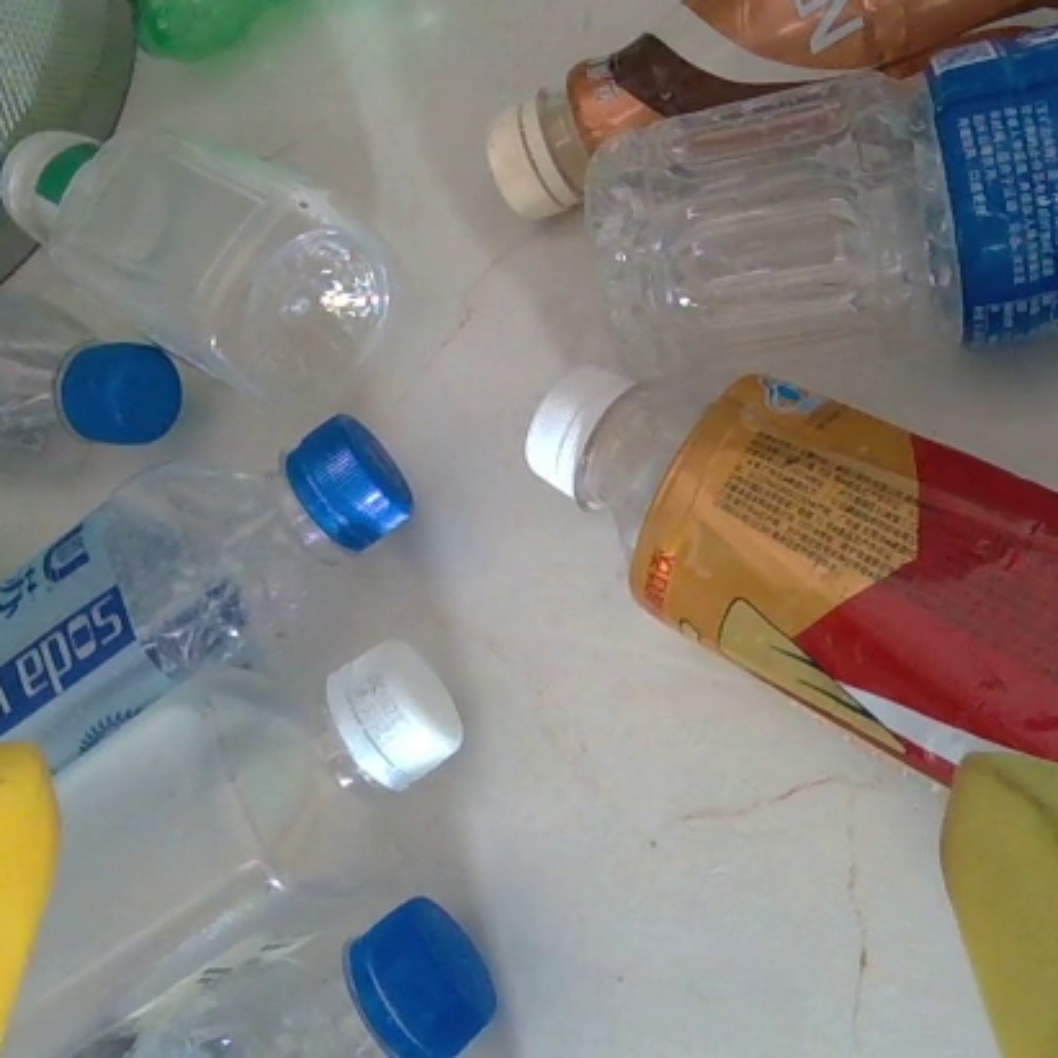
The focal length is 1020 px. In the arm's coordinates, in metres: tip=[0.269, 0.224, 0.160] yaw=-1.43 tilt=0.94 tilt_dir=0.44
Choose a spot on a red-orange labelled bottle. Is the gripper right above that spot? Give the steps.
Red-orange labelled bottle: pixel (930, 598)
Going straight down, the gripper lands at: (751, 846)
Error right in the image ~ 0.042 m
Error up in the image ~ 0.038 m
Image right, in the arm's axes = (cos(yaw), sin(yaw)) = (cos(-1.43), sin(-1.43)) = (0.140, -0.990)
Image up, in the arm's axes = (-sin(yaw), cos(yaw)) = (0.990, 0.140)
Move = error right * image right + error up * image up = 0.042 * (0.140, -0.990) + 0.038 * (0.990, 0.140) = (0.044, -0.036) m
Goal = tip + move = (0.269, 0.224) + (0.044, -0.036) = (0.313, 0.188) m
Distance to move = sqrt(0.044**2 + (-0.036)**2) = 0.057 m
Lined up (within 0.02 m)? 0.057 >= 0.02, so no
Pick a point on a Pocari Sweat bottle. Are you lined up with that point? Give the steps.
Pocari Sweat bottle: pixel (930, 184)
Going straight down, the gripper lands at: (751, 846)
Error right in the image ~ 0.054 m
Error up in the image ~ 0.118 m
Image right, in the arm's axes = (cos(yaw), sin(yaw)) = (cos(-1.43), sin(-1.43)) = (0.140, -0.990)
Image up, in the arm's axes = (-sin(yaw), cos(yaw)) = (0.990, 0.140)
Move = error right * image right + error up * image up = 0.054 * (0.140, -0.990) + 0.118 * (0.990, 0.140) = (0.124, -0.037) m
Goal = tip + move = (0.269, 0.224) + (0.124, -0.037) = (0.393, 0.187) m
Distance to move = sqrt(0.124**2 + (-0.037)**2) = 0.129 m
Lined up (within 0.02 m)? 0.129 >= 0.02, so no
